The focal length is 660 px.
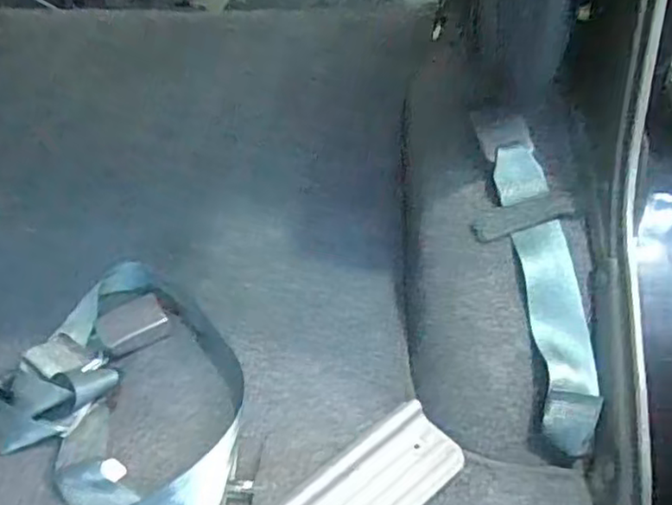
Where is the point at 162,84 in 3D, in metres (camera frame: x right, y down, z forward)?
(-0.324, -0.315, 1.208)

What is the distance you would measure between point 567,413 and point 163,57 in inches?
39.53

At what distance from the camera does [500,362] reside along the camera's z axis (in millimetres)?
599

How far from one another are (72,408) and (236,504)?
0.186m

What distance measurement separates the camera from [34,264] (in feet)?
2.807

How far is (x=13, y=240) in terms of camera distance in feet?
2.861

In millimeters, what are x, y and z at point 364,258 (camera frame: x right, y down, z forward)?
(34, 7, 813)

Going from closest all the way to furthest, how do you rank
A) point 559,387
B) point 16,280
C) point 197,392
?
point 559,387, point 197,392, point 16,280

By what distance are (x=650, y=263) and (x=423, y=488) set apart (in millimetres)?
301

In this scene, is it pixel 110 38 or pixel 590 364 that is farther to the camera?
pixel 110 38

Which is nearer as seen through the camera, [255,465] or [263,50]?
[255,465]

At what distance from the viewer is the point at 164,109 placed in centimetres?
115.1

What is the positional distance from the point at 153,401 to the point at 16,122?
0.737 metres

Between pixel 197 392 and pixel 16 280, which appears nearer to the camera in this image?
pixel 197 392

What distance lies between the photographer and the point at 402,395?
2.157 feet

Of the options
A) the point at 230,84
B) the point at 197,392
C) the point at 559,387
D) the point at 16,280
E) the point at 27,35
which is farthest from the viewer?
the point at 27,35

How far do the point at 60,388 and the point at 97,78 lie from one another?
0.785m

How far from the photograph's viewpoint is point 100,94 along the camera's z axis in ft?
3.919

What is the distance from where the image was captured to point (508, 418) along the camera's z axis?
593 millimetres

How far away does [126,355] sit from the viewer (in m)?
0.698

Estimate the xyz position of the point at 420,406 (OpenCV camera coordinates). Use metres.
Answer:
(0.077, 0.141, 0.615)

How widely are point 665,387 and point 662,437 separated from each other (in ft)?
0.183

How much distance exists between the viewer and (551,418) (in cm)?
56.1
